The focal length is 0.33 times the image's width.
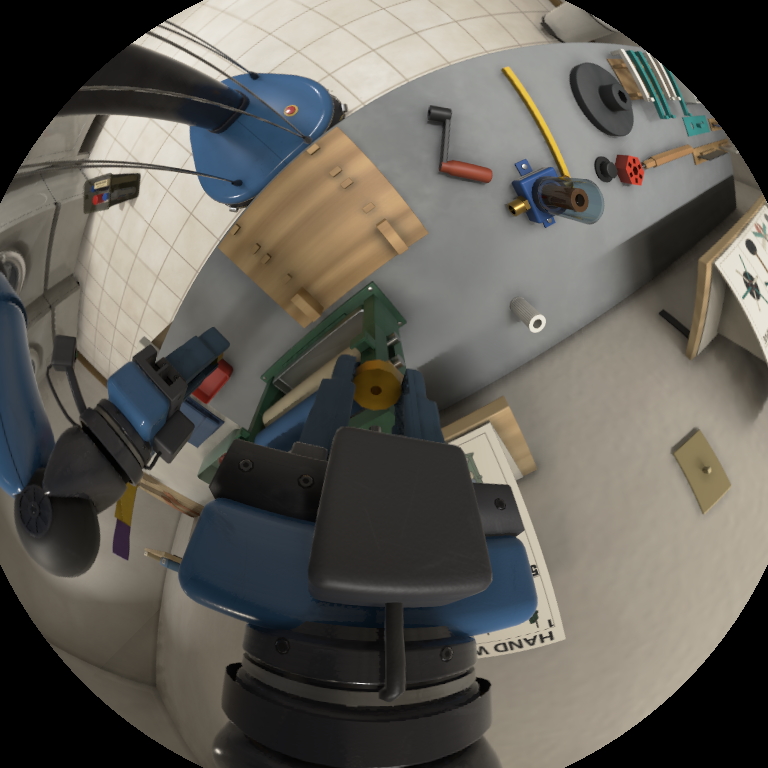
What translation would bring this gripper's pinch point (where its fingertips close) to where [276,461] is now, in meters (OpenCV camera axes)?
(-0.026, 0.024, -0.092)

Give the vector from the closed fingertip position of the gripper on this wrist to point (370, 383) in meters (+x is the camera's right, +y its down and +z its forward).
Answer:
(-0.003, 0.002, -0.012)

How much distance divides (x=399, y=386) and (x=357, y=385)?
0.024 meters

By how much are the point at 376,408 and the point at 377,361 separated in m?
0.029

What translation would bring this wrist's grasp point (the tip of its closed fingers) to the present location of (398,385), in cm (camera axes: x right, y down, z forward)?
(1.3, 0.3, -1.1)

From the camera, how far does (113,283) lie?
0.903 meters

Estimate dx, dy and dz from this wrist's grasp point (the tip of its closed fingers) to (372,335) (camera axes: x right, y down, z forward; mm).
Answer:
(-8, -51, 118)

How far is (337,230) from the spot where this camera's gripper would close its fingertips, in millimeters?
266

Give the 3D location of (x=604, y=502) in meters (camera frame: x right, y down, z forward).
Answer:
(0.318, 0.171, 0.242)

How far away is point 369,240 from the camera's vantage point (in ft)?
1.054

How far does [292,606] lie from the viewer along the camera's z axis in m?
0.036

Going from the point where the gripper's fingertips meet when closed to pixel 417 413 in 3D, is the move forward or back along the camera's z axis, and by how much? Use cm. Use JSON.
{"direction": "back", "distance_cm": 4.0}

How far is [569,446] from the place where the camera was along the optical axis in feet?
1.091

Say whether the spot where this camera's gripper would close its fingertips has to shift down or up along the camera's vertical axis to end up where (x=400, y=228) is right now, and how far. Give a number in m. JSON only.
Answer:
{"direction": "up", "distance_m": 0.215}

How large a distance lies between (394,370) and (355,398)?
0.094 feet

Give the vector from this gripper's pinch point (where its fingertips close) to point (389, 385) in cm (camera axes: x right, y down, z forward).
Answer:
(0.8, 0.3, -1.1)

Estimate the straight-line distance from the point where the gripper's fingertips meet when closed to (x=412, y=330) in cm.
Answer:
28.8

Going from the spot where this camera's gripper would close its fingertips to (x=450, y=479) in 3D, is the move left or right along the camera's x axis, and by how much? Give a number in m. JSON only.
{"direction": "right", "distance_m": 0.018}

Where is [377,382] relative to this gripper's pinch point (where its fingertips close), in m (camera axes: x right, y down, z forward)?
(0.001, 0.001, -0.012)

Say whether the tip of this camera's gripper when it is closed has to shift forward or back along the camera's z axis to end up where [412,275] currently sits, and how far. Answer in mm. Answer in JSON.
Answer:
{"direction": "forward", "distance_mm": 205}
